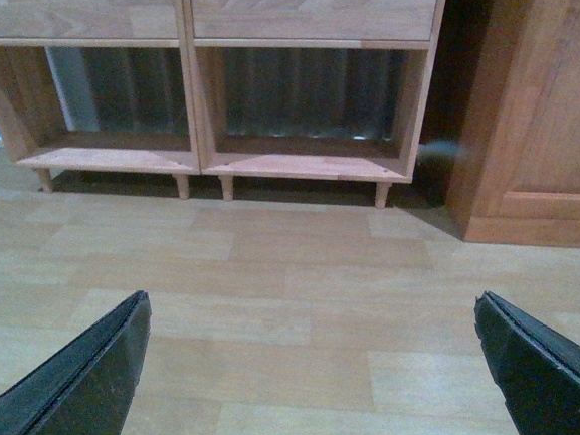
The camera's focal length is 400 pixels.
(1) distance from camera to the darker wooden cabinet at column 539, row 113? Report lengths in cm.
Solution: 89.3 centimeters
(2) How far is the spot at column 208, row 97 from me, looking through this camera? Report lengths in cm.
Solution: 112.0 centimeters
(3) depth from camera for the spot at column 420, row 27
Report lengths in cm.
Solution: 92.9 centimeters
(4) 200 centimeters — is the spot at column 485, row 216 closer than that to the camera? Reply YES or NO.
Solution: YES
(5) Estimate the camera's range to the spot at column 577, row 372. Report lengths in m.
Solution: 0.073 meters
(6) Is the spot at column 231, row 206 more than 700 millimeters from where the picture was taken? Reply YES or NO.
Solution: YES
